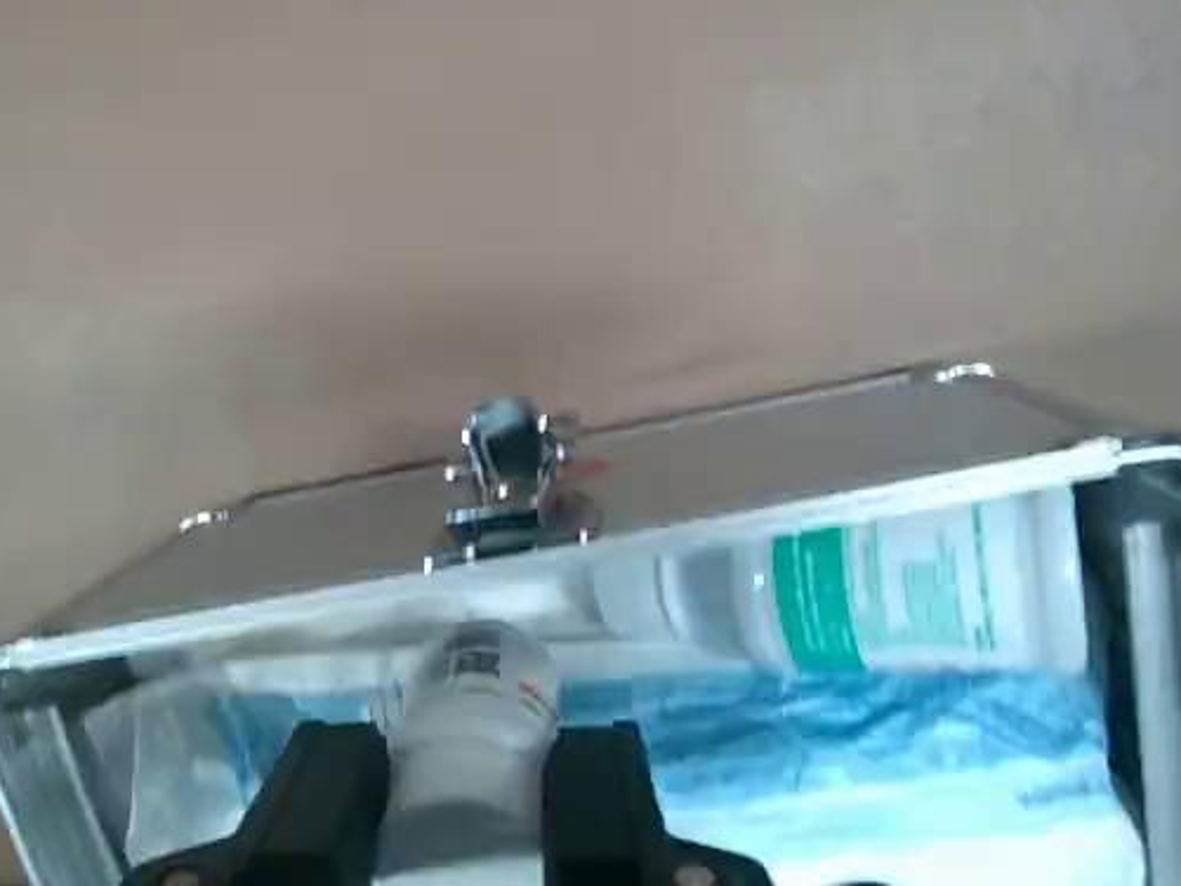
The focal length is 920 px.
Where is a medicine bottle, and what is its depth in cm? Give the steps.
Location: (465, 759)
Opposite edges: (393, 773), (540, 787)
Size in the image = sqrt((540 - 393)^2 + (787 - 773)^2) = 148 px
Actual size ≈ 2.1 cm
Depth = focal length * actual size / size in the image = 920 * 2.1 / 148 = 13.1 cm
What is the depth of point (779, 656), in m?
0.193
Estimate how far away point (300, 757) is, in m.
0.128
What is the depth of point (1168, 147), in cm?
24.4
